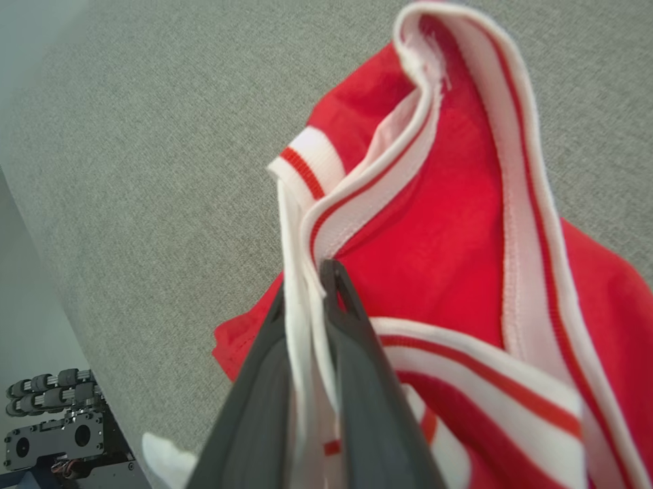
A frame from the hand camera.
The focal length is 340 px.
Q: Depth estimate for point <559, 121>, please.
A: Around 0.135 metres.
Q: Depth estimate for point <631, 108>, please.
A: Around 0.127 metres.
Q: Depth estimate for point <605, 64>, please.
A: Around 0.139 metres.
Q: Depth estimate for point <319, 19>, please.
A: Around 0.182 metres.
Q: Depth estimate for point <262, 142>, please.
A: Around 0.168 metres.
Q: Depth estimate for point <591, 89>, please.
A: Around 0.136 metres.
